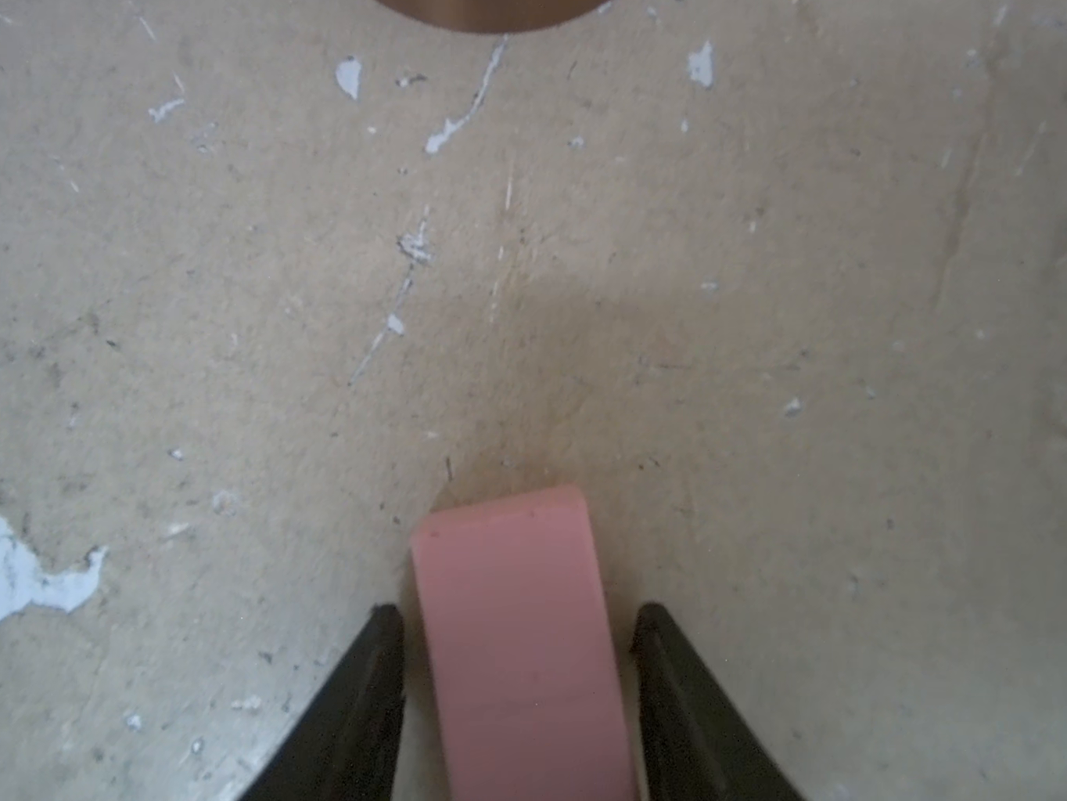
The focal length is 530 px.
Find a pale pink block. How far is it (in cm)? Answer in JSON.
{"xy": [507, 562], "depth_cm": 8.7}
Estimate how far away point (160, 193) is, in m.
0.10
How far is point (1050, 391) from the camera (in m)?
0.10
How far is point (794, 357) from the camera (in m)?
0.10
